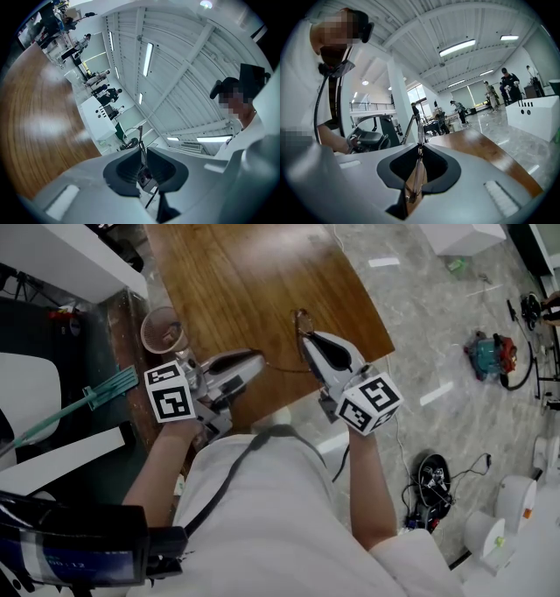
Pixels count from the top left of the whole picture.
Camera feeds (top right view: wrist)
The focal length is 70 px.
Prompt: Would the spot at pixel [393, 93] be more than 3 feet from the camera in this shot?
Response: Yes

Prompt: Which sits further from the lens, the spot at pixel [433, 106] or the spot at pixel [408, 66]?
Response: The spot at pixel [433, 106]

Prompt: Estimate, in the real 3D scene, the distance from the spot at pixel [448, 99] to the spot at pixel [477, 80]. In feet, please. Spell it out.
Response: Nine feet

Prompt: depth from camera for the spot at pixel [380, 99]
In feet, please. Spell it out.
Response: Twenty-two feet

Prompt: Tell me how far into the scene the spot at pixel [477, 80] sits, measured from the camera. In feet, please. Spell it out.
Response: Twelve feet

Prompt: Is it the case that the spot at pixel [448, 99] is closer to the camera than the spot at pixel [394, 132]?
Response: No

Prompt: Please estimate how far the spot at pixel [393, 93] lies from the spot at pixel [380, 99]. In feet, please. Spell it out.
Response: Twenty-two feet

